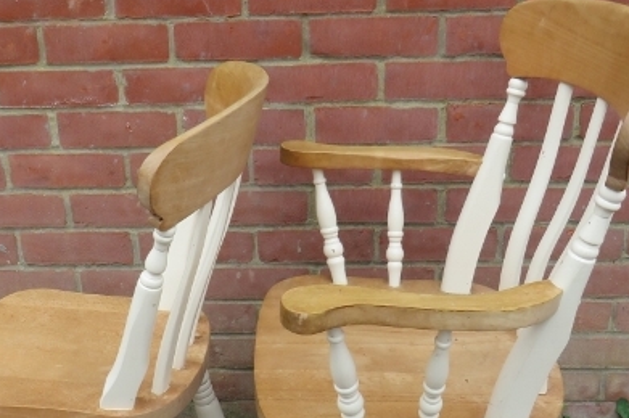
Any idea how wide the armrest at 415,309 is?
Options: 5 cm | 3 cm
5 cm
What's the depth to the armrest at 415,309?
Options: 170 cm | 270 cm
170 cm
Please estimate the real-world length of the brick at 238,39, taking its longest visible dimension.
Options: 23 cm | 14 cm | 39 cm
23 cm
